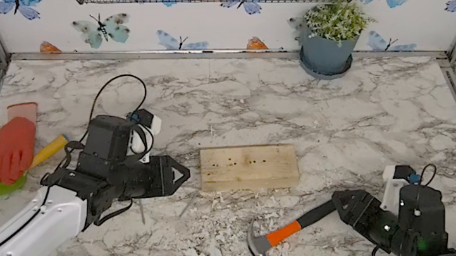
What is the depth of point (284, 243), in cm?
91.6
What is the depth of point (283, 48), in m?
1.280
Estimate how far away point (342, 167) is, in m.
1.031
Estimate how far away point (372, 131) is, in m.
1.089
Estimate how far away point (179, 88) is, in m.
1.166
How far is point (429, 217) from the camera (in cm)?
70.3
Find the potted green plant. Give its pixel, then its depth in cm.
(332, 30), 109.1 cm
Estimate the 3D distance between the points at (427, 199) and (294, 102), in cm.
46.7
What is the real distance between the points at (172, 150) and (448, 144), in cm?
61.3
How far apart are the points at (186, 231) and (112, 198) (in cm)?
29.3
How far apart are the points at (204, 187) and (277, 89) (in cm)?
33.3
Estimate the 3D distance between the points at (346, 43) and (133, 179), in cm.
61.4
